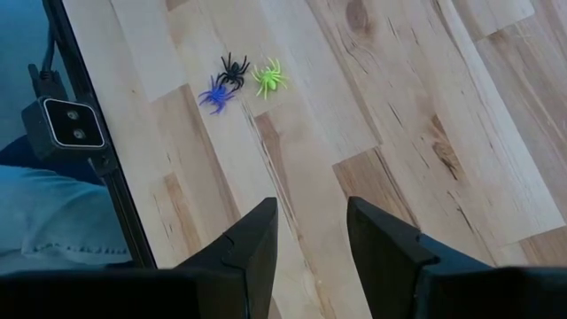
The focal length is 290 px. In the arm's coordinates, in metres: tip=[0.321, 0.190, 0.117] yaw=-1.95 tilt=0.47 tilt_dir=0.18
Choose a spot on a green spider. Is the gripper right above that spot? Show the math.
Green spider: at (268, 78)
Spot straight below the gripper: (343, 188)
Error right in the picture ≈ -0.060 m
Error up in the picture ≈ 0.092 m
Picture right, in the arm's axes = (cos(yaw), sin(yaw)) = (cos(-1.95), sin(-1.95)) = (-0.370, -0.929)
Picture up, in the arm's axes = (-sin(yaw), cos(yaw)) = (0.929, -0.370)
Move = error right × picture right + error up × picture up = -0.060 × (-0.370, -0.929) + 0.092 × (0.929, -0.370) = (0.108, 0.022) m
New position = tip + move = (0.321, 0.190) + (0.108, 0.022) = (0.429, 0.212) m
Distance to move = √(0.108² + 0.022²) = 0.110 m
Lined up (within 0.02 m)? 0.110 ≥ 0.02, so no
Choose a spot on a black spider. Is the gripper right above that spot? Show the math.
Black spider: at (233, 73)
Spot straight below the gripper: (343, 188)
Error right in the picture ≈ -0.093 m
Error up in the picture ≈ 0.099 m
Picture right, in the arm's axes = (cos(yaw), sin(yaw)) = (cos(-1.95), sin(-1.95)) = (-0.370, -0.929)
Picture up, in the arm's axes = (-sin(yaw), cos(yaw)) = (0.929, -0.370)
Move = error right × picture right + error up × picture up = -0.093 × (-0.370, -0.929) + 0.099 × (0.929, -0.370) = (0.126, 0.050) m
New position = tip + move = (0.321, 0.190) + (0.126, 0.050) = (0.447, 0.240) m
Distance to move = √(0.126² + 0.050²) = 0.136 m
Lined up (within 0.02 m)? 0.136 ≥ 0.02, so no
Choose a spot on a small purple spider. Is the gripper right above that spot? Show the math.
Small purple spider: at (217, 97)
Spot straight below the gripper: (343, 188)
Error right in the picture ≈ -0.109 m
Error up in the picture ≈ 0.078 m
Picture right, in the arm's axes = (cos(yaw), sin(yaw)) = (cos(-1.95), sin(-1.95)) = (-0.370, -0.929)
Picture up, in the arm's axes = (-sin(yaw), cos(yaw)) = (0.929, -0.370)
Move = error right × picture right + error up × picture up = -0.109 × (-0.370, -0.929) + 0.078 × (0.929, -0.370) = (0.113, 0.072) m
New position = tip + move = (0.321, 0.190) + (0.113, 0.072) = (0.434, 0.262) m
Distance to move = √(0.113² + 0.072²) = 0.134 m
Lined up (within 0.02 m)? 0.134 ≥ 0.02, so no
